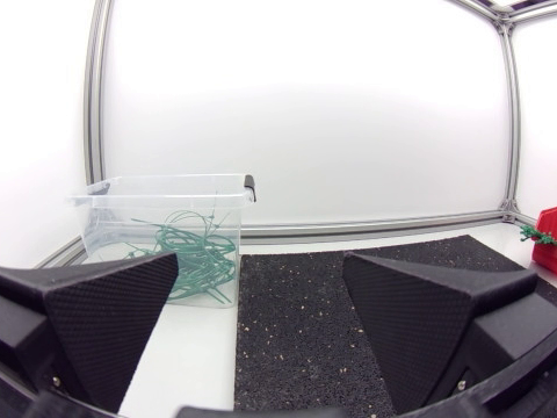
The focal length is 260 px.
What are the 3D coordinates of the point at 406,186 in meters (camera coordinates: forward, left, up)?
(0.669, -0.357, 0.057)

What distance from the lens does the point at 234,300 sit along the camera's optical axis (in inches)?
14.93

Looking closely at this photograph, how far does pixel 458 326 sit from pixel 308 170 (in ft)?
1.952

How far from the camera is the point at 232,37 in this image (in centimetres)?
51.5

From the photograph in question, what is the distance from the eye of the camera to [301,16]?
1.690ft

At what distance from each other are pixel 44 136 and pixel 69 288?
1.725 ft

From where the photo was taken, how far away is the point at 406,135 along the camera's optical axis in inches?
24.81

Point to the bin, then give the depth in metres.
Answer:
[125, 226], 0.313 metres

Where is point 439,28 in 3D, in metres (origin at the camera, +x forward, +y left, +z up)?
(0.550, -0.507, 0.530)

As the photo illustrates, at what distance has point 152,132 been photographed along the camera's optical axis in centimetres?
55.6

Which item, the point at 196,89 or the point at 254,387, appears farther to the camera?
the point at 196,89

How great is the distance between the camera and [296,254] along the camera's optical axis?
0.523 metres

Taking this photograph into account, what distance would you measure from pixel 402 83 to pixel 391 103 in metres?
0.072

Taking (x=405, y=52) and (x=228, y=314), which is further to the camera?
(x=405, y=52)

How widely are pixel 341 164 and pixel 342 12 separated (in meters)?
0.401

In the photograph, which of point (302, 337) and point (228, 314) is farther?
point (228, 314)

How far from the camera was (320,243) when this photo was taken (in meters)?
0.619

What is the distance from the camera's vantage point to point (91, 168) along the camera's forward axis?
515 millimetres
